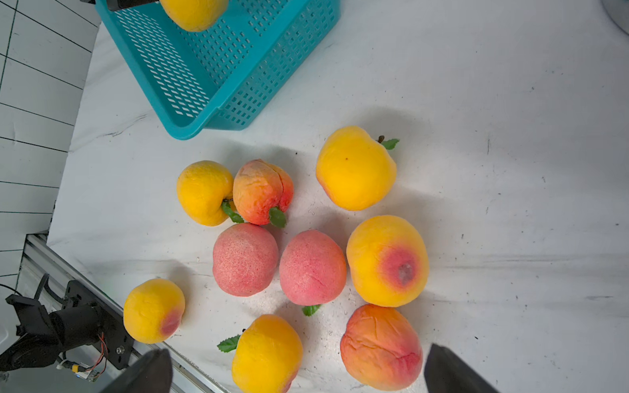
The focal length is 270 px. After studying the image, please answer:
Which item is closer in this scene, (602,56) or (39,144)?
(602,56)

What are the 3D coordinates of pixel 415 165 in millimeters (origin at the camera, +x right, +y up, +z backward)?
(106, 30, -297)

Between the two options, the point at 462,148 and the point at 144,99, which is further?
the point at 144,99

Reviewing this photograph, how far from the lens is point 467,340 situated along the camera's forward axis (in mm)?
262

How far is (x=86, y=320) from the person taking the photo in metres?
0.408

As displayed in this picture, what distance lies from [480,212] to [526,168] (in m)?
0.052

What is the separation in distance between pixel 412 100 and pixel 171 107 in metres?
0.269

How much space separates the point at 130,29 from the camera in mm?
362

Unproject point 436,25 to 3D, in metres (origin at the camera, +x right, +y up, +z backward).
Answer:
(0.128, 0.169, -0.306)

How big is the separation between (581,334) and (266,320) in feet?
0.936

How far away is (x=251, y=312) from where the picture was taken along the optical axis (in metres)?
0.345

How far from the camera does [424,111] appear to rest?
0.300m

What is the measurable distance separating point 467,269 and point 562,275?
7.0 cm

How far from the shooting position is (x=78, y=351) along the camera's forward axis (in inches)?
17.82

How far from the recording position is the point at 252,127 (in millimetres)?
375

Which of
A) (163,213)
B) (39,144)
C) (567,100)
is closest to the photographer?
(567,100)

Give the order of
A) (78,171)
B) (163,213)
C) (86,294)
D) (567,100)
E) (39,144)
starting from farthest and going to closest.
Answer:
1. (39,144)
2. (78,171)
3. (86,294)
4. (163,213)
5. (567,100)

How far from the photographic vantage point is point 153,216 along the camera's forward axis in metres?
0.427

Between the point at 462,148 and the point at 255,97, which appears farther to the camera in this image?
the point at 255,97

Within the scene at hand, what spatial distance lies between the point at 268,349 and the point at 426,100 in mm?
294

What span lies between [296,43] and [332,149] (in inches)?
4.88

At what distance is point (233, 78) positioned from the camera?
0.863ft

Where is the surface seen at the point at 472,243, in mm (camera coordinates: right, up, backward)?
(152, -44, -271)
